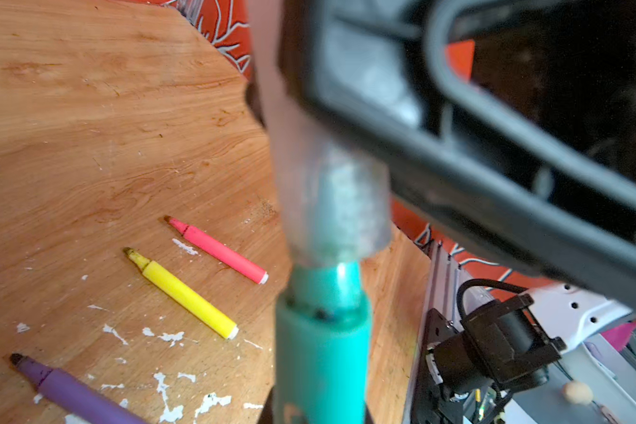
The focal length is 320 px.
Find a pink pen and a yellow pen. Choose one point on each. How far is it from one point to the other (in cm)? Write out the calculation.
Pink pen: at (193, 234), depth ≈ 33.3 cm
Yellow pen: at (155, 273), depth ≈ 28.5 cm
Difference across the image ≈ 3.5 cm
Depth difference = 33.3 − 28.5 = 4.8 cm
Total distance = √(difference across the image² + depth difference²) = √(3.5² + 4.8²) = 5.9 cm
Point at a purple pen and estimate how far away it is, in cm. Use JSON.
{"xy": [54, 382], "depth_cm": 20.3}
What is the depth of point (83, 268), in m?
0.265
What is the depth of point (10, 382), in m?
0.201
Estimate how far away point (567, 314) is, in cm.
32.6
